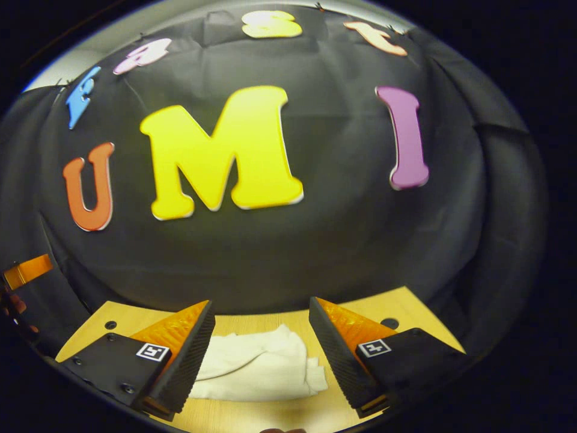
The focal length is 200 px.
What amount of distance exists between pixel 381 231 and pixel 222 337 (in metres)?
0.513

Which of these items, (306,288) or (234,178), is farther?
(306,288)

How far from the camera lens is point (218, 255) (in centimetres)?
43.3

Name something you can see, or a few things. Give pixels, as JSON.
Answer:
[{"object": "table", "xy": [260, 415]}]

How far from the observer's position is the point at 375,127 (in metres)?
0.394

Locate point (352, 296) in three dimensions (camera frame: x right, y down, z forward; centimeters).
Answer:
(19.7, 26.2, 50.7)

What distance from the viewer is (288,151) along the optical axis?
393mm

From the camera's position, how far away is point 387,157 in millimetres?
412

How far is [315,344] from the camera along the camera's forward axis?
366 millimetres

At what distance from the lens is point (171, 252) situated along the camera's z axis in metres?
0.422

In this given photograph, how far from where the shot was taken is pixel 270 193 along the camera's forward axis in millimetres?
410

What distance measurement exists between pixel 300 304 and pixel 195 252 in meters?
0.327

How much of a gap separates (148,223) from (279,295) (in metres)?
0.408

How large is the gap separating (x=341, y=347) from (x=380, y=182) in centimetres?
43.6

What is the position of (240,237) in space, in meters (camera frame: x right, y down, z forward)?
(-0.109, 0.054, 0.427)

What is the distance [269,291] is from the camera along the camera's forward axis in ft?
1.546
